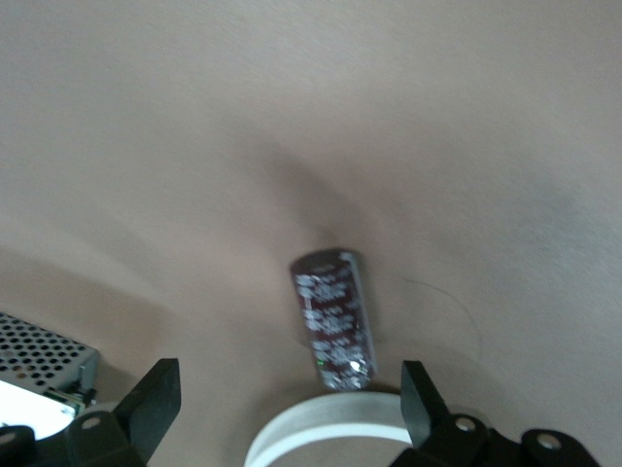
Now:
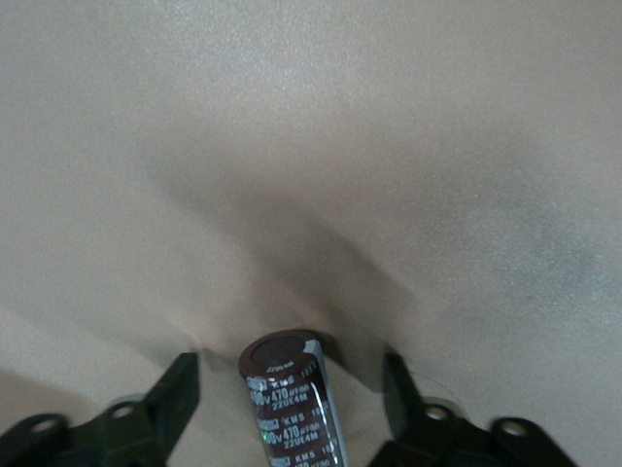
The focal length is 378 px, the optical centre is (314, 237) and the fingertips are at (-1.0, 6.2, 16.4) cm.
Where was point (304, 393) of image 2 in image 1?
[341, 290]
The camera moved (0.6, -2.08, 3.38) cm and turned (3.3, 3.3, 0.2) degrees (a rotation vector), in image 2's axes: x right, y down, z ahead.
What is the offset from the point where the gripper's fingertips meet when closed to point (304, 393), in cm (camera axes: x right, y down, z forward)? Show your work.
Match in image 1: (341, 290)
Lens distortion: small
Corrected for the turn = (341, 290) rotated by (-3.3, -3.3, -0.2) degrees = (320, 312)
Disparity in y = 312 − 393 = -81 px
Pixels from centre = 312 − 237 = 75 px
Depth = (focal length × move down − pixels from centre × move ahead) / disparity = (378 × (-2.08) − 75 × 3.38) / (-81) = (-786.24 − 253.5) / (-81) = -1039.74 / (-81) = 12.8 cm
Right of the camera = (x − centre x) × depth / focal length = (304 − 314) × 12.8 / 378 = -0.3 cm
Down from the camera = (y − centre y) × depth / focal length = (393 − 237) × 12.8 / 378 = 5.3 cm
Offset = (right, down, depth) − fingertips = (-0.3, 5.3, 12.8) − (-1.0, 6.2, 16.4) = (0.7, -0.9, -3.6) cm
Between the fingers? maybe
